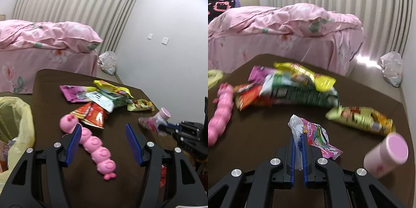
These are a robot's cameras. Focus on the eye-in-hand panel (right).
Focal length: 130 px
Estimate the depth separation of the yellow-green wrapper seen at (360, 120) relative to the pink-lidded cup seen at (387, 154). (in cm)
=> 9.0
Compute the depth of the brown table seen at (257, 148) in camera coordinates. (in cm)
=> 17.6
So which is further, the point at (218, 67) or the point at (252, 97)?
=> point at (218, 67)
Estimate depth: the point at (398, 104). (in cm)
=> 35.2
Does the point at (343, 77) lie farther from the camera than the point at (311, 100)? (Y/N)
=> Y.
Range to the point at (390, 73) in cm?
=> 140.9
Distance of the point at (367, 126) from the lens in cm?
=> 22.9
